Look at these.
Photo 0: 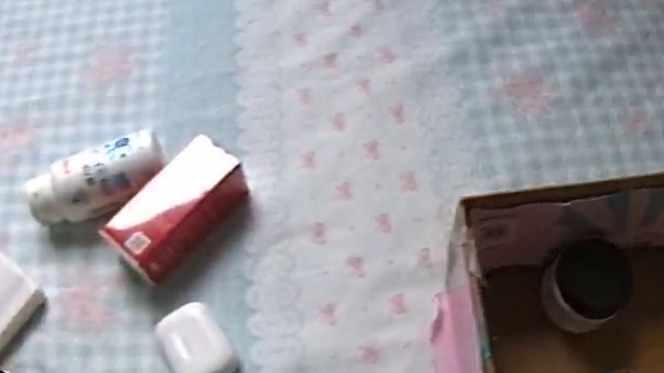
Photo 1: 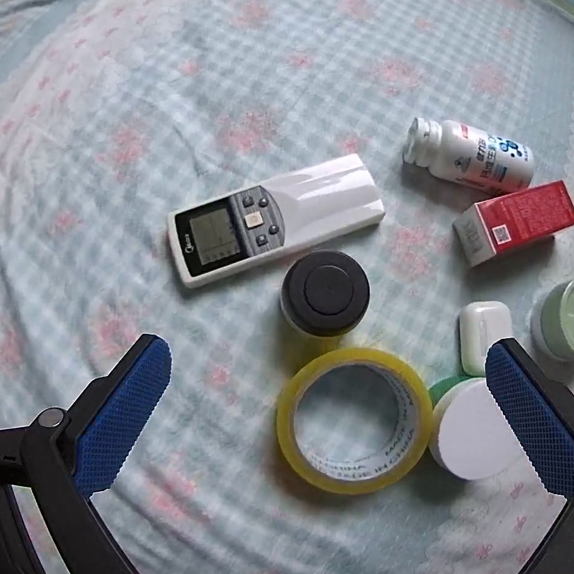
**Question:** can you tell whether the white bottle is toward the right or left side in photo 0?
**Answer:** left

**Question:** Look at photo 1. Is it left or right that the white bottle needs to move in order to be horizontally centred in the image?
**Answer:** left

